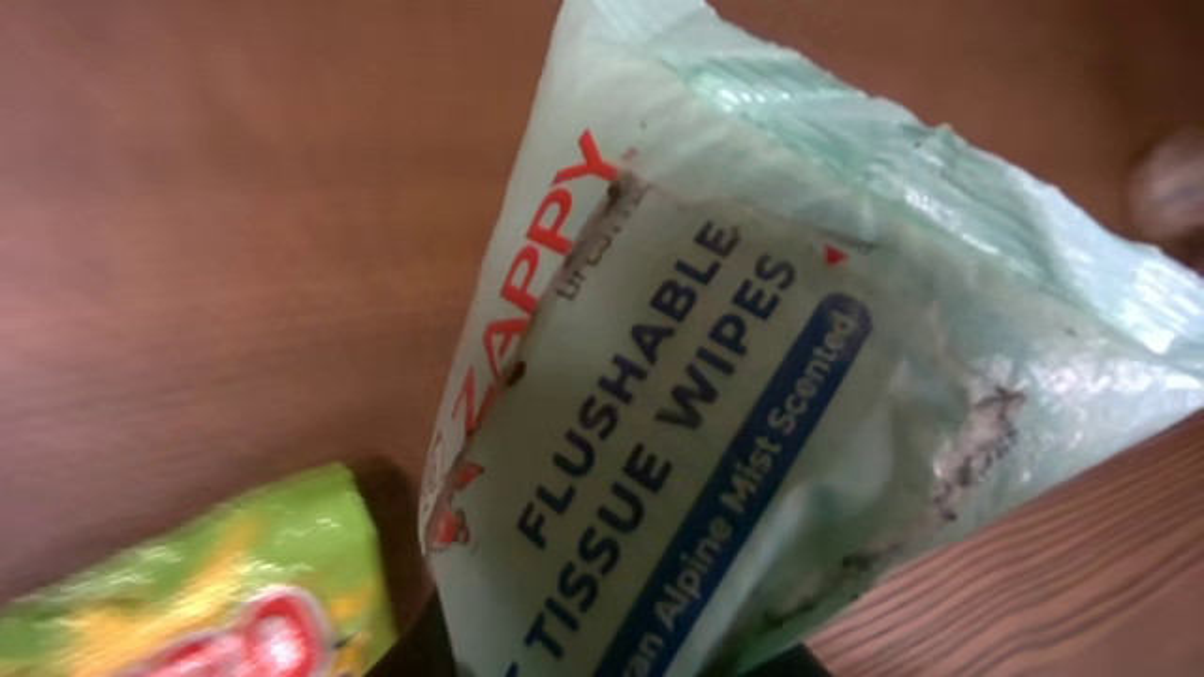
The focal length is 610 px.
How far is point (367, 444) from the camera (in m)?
0.21
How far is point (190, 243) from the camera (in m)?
0.19
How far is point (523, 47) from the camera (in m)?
0.24
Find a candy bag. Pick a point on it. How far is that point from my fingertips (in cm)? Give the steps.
Where the fingertips would meet: pixel (597, 554), depth ≈ 9.5 cm
Candy bag: pixel (249, 595), depth ≈ 15.8 cm
Ahead = object depth - fingertip depth = 15.8 - 9.5 = 6.3 cm
Right of the fingertips ≈ -9.2 cm
Down from the fingertips ≈ 3.3 cm
Distance = √(ahead² + right² + down²) = √(6.3² + (-9.2)² + 3.3²) = 11.6 cm
